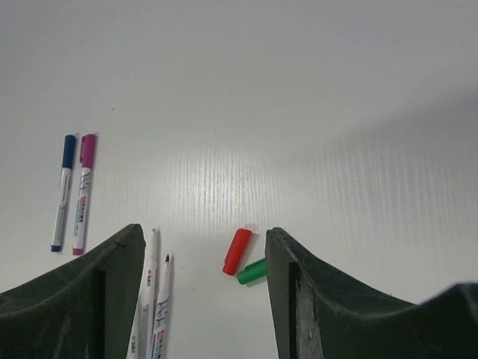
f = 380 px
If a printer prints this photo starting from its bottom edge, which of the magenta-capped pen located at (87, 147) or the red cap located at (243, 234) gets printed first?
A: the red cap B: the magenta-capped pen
A
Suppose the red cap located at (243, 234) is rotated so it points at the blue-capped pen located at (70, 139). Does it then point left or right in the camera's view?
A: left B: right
A
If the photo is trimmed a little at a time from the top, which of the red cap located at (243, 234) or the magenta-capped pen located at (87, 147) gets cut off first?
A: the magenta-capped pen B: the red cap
A
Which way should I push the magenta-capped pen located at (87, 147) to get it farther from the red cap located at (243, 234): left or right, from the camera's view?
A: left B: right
A
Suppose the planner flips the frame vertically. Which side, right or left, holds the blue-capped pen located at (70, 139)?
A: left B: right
A
